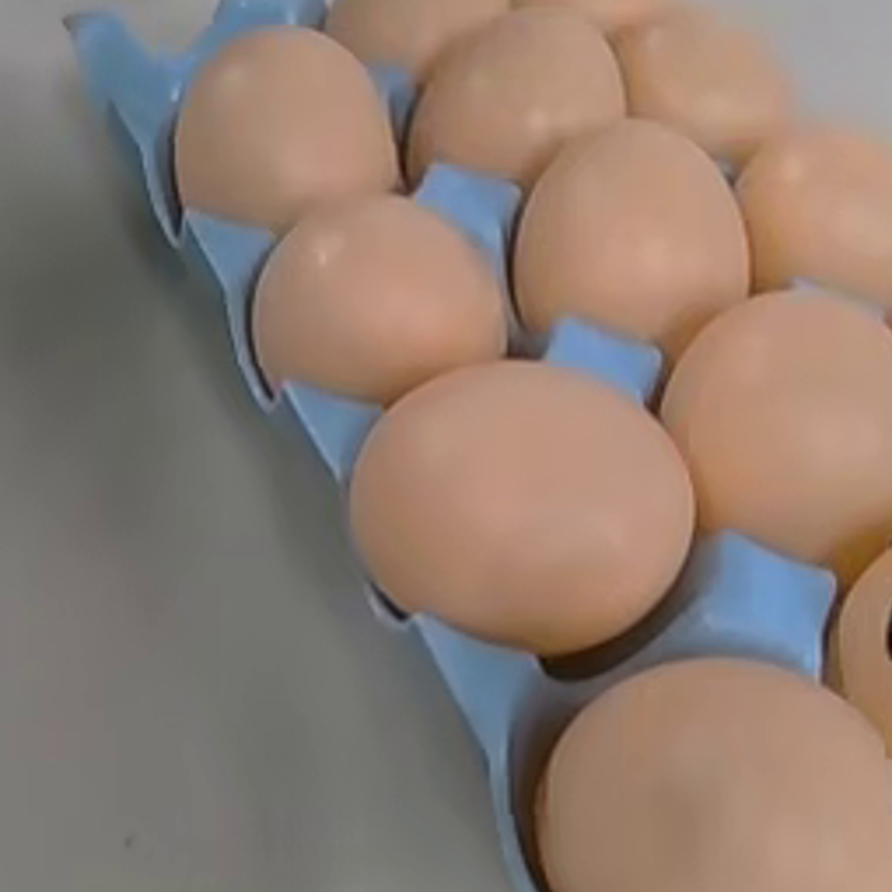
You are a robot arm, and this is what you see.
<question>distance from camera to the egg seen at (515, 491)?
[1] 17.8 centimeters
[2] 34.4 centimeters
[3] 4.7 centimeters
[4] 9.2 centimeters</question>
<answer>1</answer>
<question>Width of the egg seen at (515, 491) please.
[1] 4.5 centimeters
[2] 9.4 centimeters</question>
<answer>1</answer>
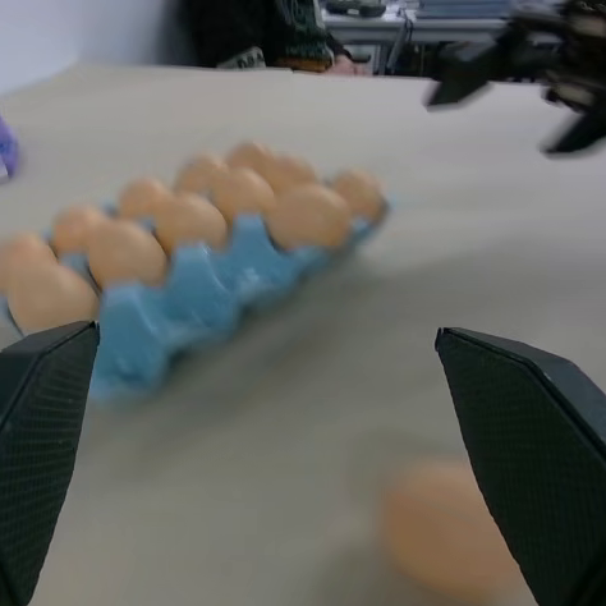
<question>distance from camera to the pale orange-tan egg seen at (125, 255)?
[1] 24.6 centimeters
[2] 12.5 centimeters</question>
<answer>1</answer>
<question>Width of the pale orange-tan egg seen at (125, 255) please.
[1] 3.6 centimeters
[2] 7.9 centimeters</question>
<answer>1</answer>
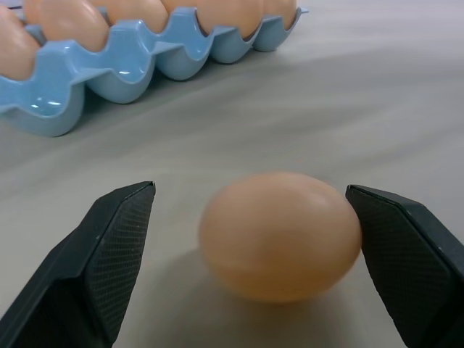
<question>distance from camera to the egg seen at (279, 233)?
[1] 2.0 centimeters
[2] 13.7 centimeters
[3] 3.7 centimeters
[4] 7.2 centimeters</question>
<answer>4</answer>
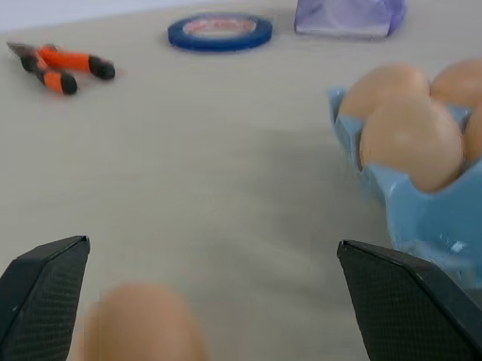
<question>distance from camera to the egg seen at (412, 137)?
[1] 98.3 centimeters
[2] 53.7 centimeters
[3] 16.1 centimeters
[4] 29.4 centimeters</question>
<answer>3</answer>
